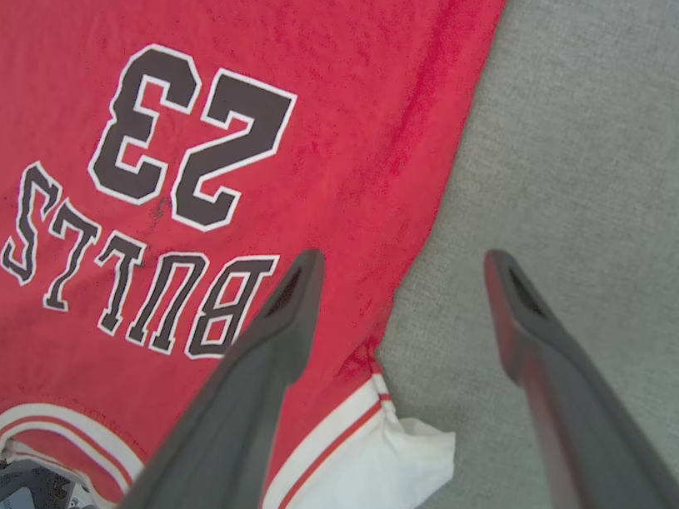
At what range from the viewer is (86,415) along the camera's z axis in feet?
0.860

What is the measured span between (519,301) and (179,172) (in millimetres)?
193

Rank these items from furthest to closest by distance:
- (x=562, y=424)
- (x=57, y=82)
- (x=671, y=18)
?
(x=57, y=82)
(x=671, y=18)
(x=562, y=424)

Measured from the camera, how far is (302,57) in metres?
0.206

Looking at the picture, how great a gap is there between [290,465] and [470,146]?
19.5 centimetres

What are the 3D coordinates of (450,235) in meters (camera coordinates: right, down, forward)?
(0.056, -0.010, 0.201)

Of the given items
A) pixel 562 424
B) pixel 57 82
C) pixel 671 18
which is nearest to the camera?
pixel 562 424

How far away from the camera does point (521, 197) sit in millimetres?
193

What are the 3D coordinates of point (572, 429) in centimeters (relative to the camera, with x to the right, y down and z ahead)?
(3.7, 2.8, 6.0)

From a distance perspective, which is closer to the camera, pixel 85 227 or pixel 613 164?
pixel 613 164

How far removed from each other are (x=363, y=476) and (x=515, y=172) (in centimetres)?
17.5

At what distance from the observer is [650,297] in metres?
0.188

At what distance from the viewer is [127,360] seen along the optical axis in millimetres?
247

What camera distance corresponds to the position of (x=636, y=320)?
190mm

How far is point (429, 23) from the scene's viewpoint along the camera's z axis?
193 millimetres

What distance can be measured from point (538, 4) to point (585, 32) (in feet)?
0.090

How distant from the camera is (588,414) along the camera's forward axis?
6.1 centimetres

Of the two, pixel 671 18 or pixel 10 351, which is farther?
pixel 10 351

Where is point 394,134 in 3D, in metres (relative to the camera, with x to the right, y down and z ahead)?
(0.028, -0.061, 0.201)

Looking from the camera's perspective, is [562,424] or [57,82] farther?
[57,82]

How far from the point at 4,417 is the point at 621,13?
0.427 m

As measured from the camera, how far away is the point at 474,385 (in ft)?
0.683

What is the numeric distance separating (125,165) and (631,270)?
271mm
